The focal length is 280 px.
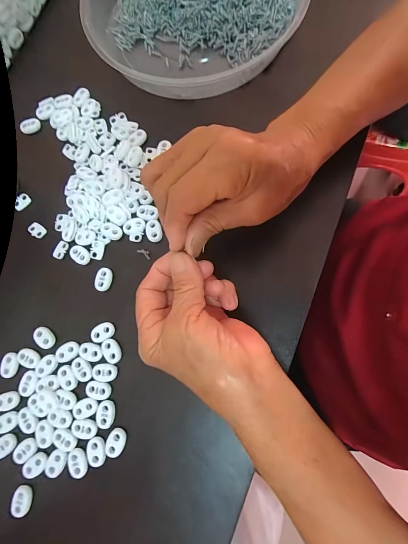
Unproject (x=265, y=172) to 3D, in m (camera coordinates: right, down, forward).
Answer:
(0.036, -0.058, 0.161)

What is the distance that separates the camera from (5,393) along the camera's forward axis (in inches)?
10.12

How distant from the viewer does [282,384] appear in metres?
0.179

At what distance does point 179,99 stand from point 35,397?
1.071 feet

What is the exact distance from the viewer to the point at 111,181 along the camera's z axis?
0.276m

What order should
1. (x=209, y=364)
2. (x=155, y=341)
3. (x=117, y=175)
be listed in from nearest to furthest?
(x=209, y=364) → (x=155, y=341) → (x=117, y=175)

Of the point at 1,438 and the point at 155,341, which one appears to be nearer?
the point at 155,341

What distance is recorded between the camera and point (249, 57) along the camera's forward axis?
0.949ft

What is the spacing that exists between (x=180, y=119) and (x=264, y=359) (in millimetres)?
253

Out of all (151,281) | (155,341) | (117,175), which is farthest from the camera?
(117,175)

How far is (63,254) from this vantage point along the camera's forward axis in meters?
0.279

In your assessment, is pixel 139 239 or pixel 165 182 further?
pixel 139 239

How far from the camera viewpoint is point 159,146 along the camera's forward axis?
0.288 meters

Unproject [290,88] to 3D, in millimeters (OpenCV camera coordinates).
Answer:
(95, -202, 305)

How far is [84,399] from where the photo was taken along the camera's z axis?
0.810 feet

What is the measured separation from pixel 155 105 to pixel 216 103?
66 mm

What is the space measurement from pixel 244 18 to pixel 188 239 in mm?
272

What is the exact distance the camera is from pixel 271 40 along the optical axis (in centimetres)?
29.0

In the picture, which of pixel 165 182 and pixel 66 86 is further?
pixel 66 86

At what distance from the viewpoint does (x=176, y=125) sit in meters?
0.290

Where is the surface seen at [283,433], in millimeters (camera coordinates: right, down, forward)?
(48, 98, 168)

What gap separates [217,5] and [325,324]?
1.192 feet

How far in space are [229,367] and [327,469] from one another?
9.3cm
